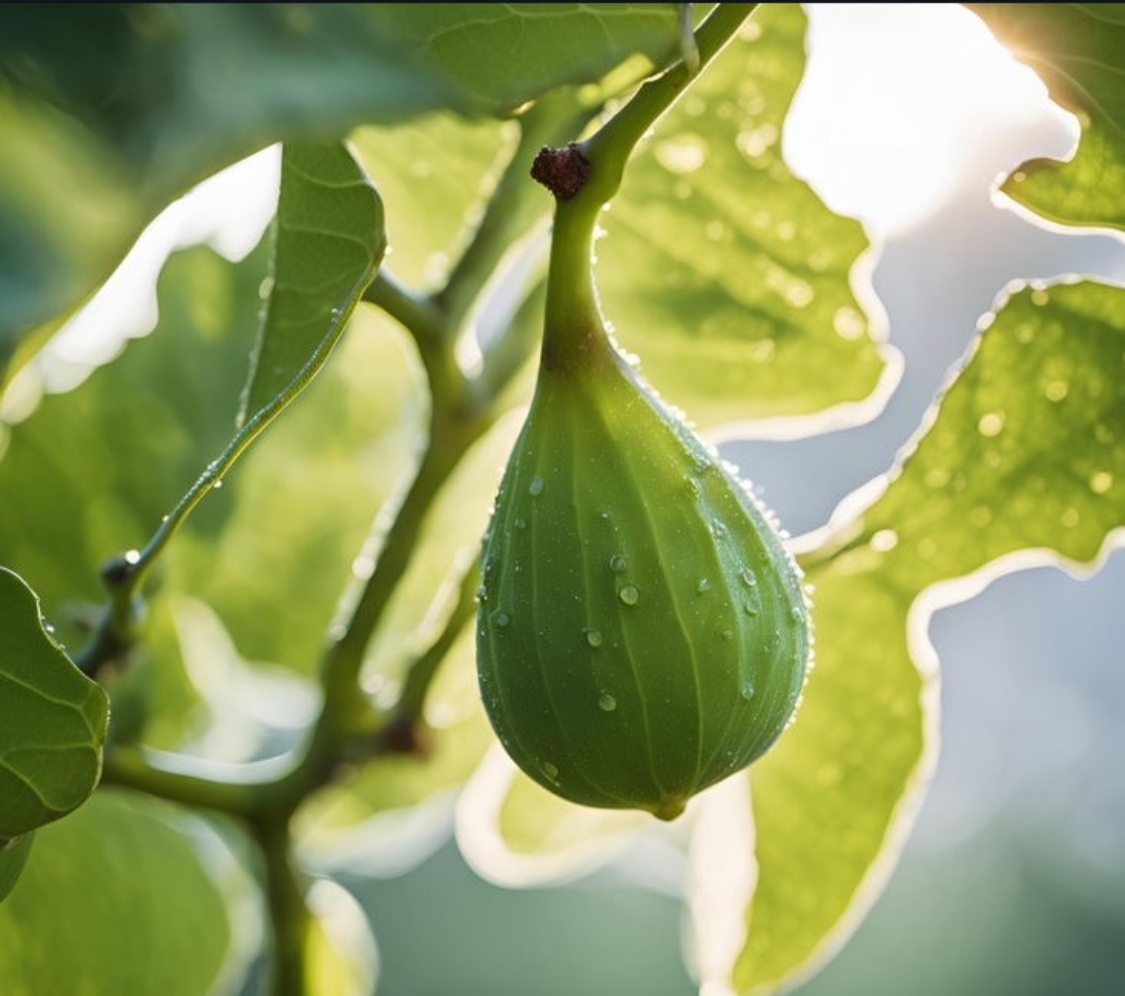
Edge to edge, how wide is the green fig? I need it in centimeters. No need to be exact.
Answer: ~4 cm
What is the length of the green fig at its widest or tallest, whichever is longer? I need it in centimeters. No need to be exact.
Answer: ~7 cm
